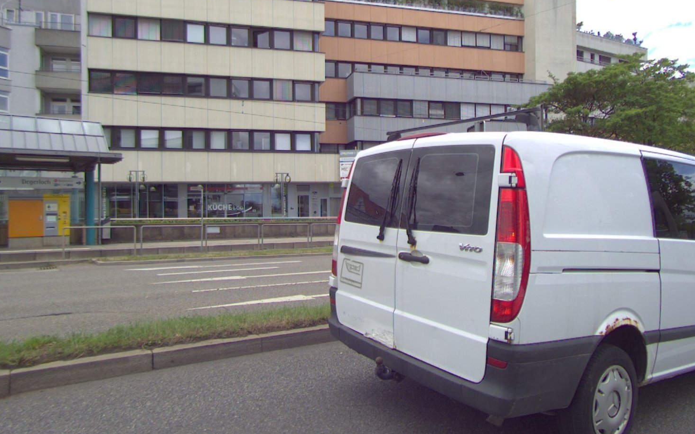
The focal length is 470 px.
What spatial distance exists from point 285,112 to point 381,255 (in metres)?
34.1

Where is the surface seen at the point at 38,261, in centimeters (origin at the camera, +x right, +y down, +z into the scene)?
(-844, 117, 1240)

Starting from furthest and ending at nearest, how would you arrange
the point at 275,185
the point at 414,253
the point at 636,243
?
1. the point at 275,185
2. the point at 636,243
3. the point at 414,253

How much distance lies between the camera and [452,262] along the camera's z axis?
94.4 inches

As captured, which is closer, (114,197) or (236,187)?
(114,197)

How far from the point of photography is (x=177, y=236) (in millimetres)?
21262

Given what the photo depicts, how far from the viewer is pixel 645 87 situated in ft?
105

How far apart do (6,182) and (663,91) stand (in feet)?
121

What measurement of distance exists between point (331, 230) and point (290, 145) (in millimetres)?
33638

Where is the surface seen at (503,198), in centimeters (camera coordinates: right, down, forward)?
(78, -9, 240)

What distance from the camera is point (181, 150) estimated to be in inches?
1314

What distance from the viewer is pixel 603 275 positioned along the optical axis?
9.27 feet

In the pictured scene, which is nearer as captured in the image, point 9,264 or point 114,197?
point 9,264

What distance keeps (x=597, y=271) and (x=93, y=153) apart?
1788 cm

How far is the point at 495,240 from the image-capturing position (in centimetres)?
235

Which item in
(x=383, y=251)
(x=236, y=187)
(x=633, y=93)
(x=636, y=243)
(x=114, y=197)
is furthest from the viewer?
(x=236, y=187)

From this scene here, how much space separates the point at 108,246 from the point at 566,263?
1717cm

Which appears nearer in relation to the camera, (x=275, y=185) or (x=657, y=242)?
(x=657, y=242)

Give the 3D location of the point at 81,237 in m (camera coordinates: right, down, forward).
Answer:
(-10.78, 0.80, 18.45)

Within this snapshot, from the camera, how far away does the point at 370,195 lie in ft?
9.83

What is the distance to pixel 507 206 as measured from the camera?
2.42 metres

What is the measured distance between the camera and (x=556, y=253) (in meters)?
2.56

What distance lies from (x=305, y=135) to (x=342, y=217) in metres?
33.8
